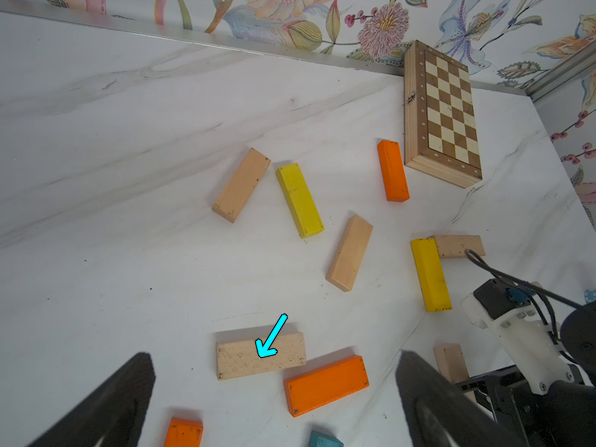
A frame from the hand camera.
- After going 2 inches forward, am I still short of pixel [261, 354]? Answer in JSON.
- {"answer": true}
